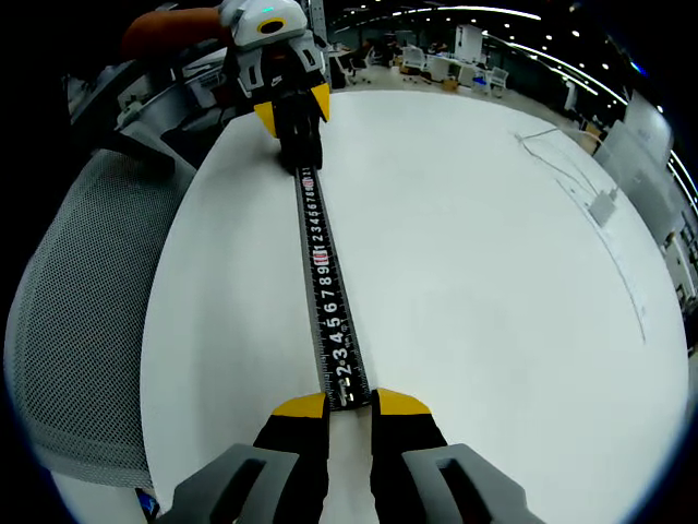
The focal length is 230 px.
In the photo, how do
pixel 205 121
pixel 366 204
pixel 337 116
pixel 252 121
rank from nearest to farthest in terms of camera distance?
pixel 366 204 < pixel 337 116 < pixel 252 121 < pixel 205 121

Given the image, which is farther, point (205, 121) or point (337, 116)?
point (205, 121)

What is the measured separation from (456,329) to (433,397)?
1.86 inches

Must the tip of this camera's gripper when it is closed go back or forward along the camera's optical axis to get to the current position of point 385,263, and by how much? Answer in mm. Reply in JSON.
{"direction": "forward", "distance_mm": 40}

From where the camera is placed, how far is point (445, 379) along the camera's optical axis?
12.2 cm

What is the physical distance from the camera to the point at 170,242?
0.196 meters

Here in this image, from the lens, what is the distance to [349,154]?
24.7cm

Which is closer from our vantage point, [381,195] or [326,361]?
[326,361]

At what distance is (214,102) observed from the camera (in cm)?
73.1

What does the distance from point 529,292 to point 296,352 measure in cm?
18.3

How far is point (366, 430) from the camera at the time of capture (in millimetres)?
109

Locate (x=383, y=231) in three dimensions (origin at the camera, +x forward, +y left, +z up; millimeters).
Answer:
(181, -25, 37)

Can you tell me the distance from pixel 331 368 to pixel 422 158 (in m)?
0.246

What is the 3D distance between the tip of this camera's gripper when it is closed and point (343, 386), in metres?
0.016

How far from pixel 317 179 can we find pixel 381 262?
0.372 feet

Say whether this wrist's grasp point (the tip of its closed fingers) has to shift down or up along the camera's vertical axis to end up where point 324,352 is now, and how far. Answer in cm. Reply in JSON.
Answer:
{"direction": "up", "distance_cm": 2.0}

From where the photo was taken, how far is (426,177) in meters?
0.221

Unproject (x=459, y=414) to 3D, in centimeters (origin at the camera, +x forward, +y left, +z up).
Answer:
(11.0, -6.4, -8.2)

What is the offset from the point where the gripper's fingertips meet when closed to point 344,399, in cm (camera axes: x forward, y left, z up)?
(-1.6, 0.8, -0.2)

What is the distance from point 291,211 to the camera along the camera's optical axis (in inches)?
7.94

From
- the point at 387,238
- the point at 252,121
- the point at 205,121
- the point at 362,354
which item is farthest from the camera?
the point at 205,121

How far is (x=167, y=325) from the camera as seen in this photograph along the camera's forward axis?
145mm

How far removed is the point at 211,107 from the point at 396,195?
1206 millimetres

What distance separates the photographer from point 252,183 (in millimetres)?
234

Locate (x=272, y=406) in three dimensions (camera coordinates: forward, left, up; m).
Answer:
(0.118, 0.048, -0.077)

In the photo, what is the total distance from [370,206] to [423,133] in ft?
0.637

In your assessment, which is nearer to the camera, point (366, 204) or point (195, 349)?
point (195, 349)
